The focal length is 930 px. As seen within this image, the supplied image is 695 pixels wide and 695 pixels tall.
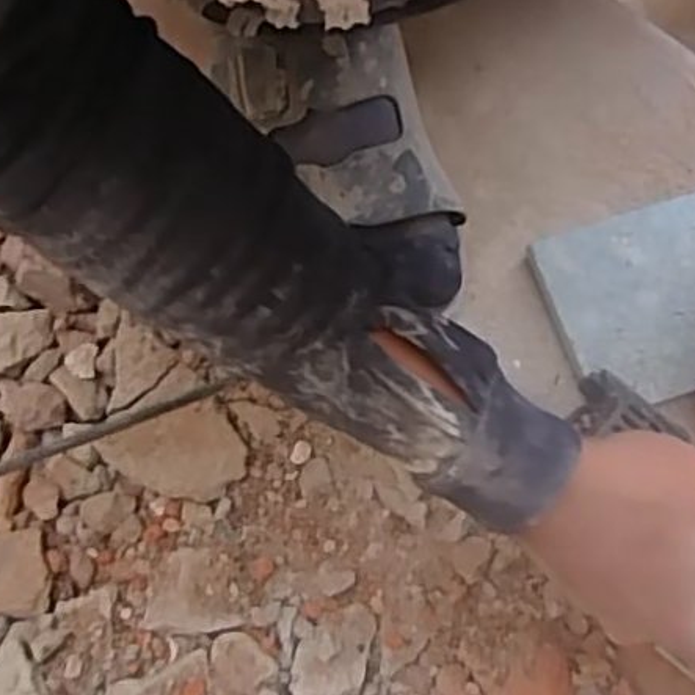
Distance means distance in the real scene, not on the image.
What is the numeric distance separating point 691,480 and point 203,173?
7.93 inches

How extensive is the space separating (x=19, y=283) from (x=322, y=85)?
21.2cm

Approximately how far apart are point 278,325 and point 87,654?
0.25 m

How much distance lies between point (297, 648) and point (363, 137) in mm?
262

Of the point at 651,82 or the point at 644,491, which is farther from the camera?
the point at 651,82

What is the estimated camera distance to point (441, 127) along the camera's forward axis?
51.5 cm

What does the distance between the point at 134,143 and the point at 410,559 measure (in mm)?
293

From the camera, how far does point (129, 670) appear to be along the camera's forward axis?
1.557ft

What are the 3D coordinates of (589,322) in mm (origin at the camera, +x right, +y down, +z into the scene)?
(123, -13, 465)

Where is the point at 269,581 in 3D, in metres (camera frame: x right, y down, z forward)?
(-0.041, 0.124, 0.499)

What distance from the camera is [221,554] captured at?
50.1 cm

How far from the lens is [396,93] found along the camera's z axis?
45.5 cm

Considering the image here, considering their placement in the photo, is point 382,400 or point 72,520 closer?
point 382,400

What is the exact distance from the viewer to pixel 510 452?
30.6 cm

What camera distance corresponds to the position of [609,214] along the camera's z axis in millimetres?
497

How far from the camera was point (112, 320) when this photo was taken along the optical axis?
0.54m

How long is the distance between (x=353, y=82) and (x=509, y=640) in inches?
11.42

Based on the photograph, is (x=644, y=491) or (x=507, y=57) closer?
(x=644, y=491)

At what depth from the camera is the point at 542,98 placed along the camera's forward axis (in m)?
0.52

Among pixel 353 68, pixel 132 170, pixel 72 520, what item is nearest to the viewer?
pixel 132 170

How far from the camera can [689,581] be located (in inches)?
12.99

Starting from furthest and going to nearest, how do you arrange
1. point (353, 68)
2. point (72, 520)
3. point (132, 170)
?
point (72, 520)
point (353, 68)
point (132, 170)

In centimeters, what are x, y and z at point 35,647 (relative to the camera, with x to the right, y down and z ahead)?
(-15.4, 14.8, 47.3)
